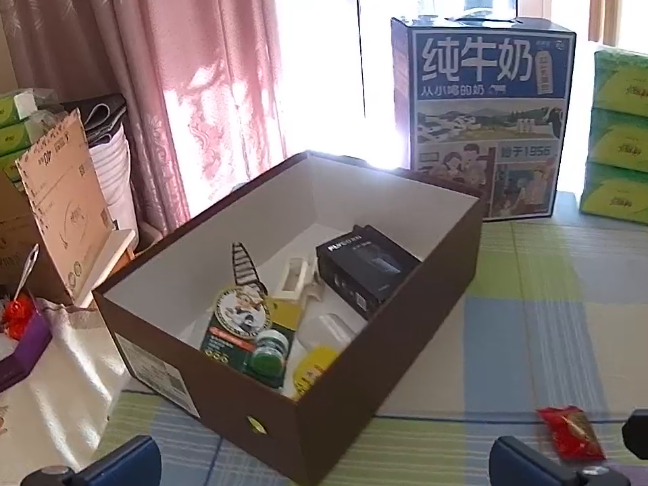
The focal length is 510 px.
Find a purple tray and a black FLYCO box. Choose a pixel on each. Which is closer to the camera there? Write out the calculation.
Purple tray: at (11, 370), depth: about 91.1 cm
Black FLYCO box: at (360, 263), depth: about 56.7 cm
Comparison: 56.7 < 91.1
Closer to the camera: black FLYCO box
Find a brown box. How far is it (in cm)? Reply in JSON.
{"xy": [157, 303], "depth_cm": 52.2}
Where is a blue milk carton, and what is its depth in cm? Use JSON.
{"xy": [480, 86], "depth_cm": 56.3}
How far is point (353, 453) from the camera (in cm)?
44.1
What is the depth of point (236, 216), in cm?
58.7
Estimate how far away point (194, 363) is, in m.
0.39
